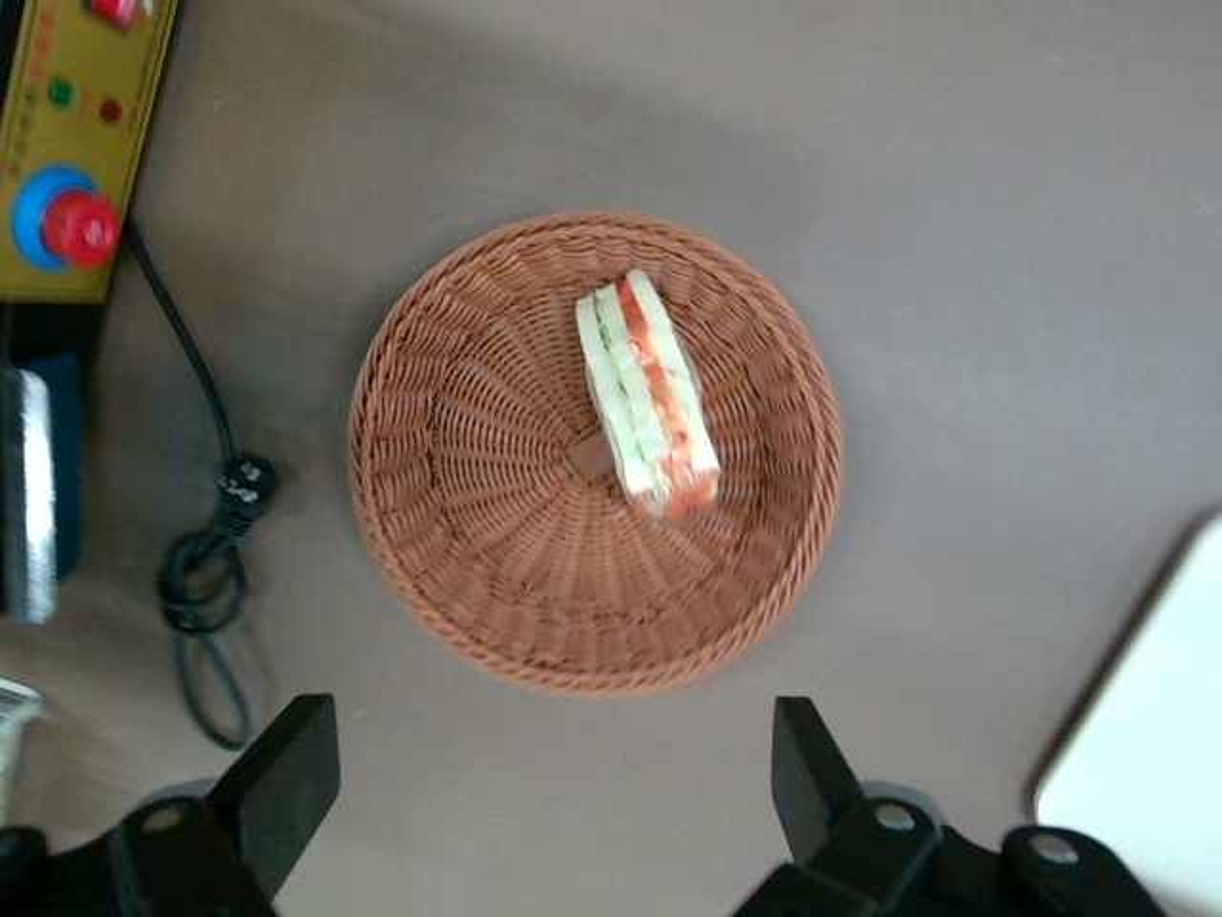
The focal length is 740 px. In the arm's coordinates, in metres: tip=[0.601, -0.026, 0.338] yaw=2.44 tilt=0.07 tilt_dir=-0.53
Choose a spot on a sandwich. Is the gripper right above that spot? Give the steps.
Sandwich: at (648, 392)
Spot straight below the gripper: (627, 458)
Gap right in the image ≈ 0.016 m
Gap up in the image ≈ 0.051 m
Image right, in the arm's axes = (cos(yaw), sin(yaw)) = (cos(2.44), sin(2.44)) = (-0.764, 0.645)
Image up, in the arm's axes = (-sin(yaw), cos(yaw)) = (-0.645, -0.764)
Move = gap right × image right + gap up × image up = 0.016 × (-0.764, 0.645) + 0.051 × (-0.645, -0.764) = (-0.045, -0.029) m
Goal = tip + move = (0.601, -0.026) + (-0.045, -0.029) = (0.556, -0.055) m
Distance to move = √((-0.045)² + (-0.029)²) = 0.054 m
Lined up (within 0.02 m)? 0.054 ≥ 0.02, so no
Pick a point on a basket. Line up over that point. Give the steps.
Basket: at (461, 497)
Spot straight below the gripper: (627, 458)
Gap right in the image ≈ -0.108 m
Gap up in the image ≈ -0.024 m
Image right, in the arm's axes = (cos(yaw), sin(yaw)) = (cos(2.44), sin(2.44)) = (-0.764, 0.645)
Image up, in the arm's axes = (-sin(yaw), cos(yaw)) = (-0.645, -0.764)
Move = gap right × image right + gap up × image up = -0.108 × (-0.764, 0.645) + (-0.024) × (-0.645, -0.764) = (0.098, -0.051) m
Goal = tip + move = (0.601, -0.026) + (0.098, -0.051) = (0.699, -0.077) m
Distance to move = √(0.098² + (-0.051)²) = 0.110 m
Already lined up (within 0.02 m)? 0.110 ≥ 0.02, so no
